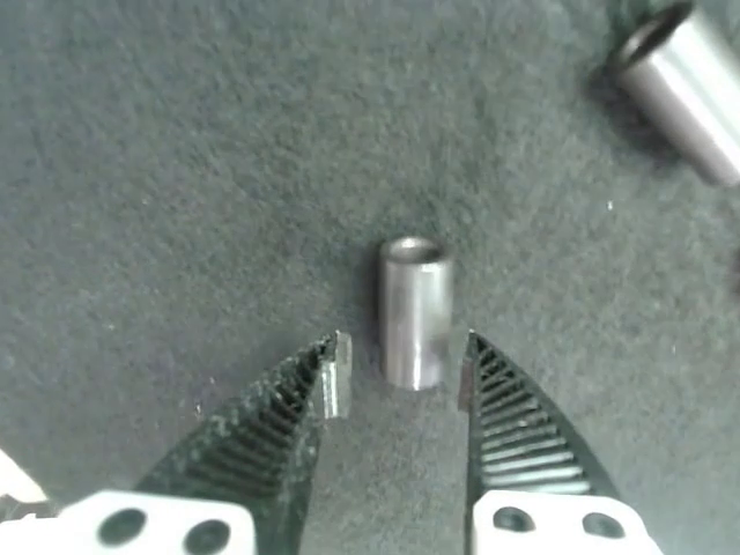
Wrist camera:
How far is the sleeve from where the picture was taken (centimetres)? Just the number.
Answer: 13.4
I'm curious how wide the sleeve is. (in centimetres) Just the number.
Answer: 1.9
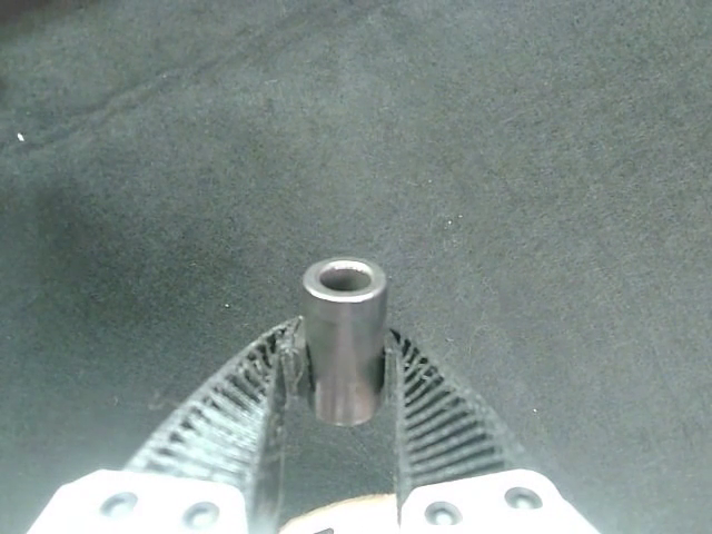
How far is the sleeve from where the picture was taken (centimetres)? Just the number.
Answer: 12.0
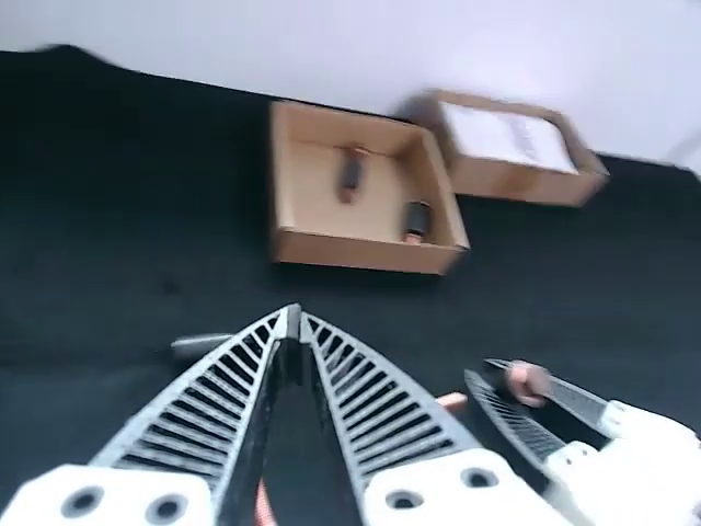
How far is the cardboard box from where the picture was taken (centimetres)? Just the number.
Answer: 40.5
